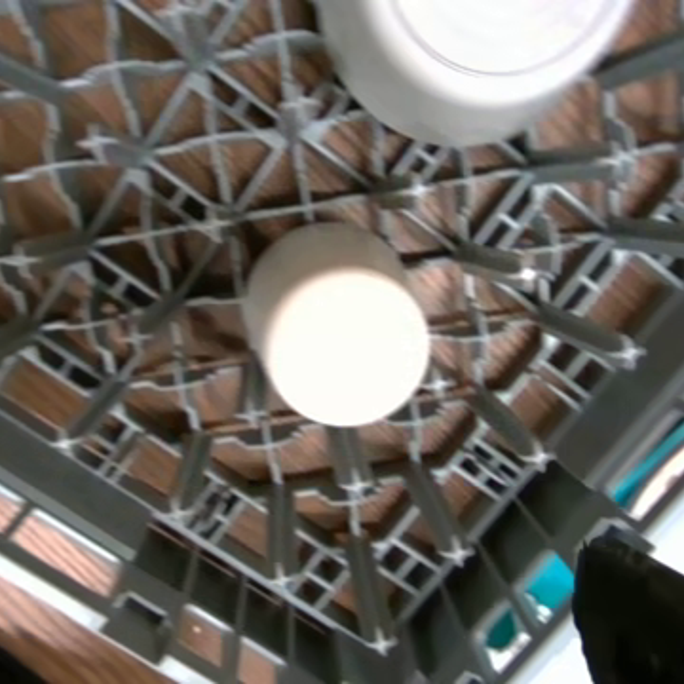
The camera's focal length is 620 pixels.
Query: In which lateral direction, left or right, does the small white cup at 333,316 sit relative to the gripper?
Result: Looks like right.
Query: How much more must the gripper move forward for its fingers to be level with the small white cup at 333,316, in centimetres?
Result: Around 11.9 centimetres to go.
